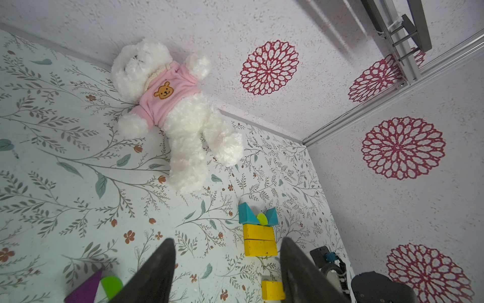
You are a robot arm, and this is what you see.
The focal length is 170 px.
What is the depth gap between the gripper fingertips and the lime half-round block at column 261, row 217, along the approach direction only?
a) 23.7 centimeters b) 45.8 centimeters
a
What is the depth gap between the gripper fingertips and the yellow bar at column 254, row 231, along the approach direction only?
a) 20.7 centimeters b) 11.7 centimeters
a
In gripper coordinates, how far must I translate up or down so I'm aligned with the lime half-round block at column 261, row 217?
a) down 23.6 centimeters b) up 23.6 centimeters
a
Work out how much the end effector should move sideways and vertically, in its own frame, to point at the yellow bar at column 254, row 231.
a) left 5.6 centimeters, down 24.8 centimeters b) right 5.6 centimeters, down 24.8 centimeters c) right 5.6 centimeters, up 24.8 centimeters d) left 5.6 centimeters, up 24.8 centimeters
b
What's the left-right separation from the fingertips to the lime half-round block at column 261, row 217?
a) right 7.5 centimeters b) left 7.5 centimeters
a
